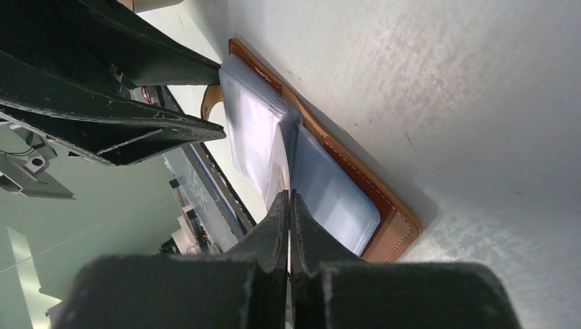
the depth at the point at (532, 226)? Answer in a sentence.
Its depth is about 8.3 cm.

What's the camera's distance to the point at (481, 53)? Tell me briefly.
Looks like 7.5 cm.

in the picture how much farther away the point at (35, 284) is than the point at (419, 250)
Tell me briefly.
Close to 157.7 cm.

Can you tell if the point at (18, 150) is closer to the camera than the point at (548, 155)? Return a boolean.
False

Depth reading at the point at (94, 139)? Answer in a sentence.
Its depth is about 18.1 cm.

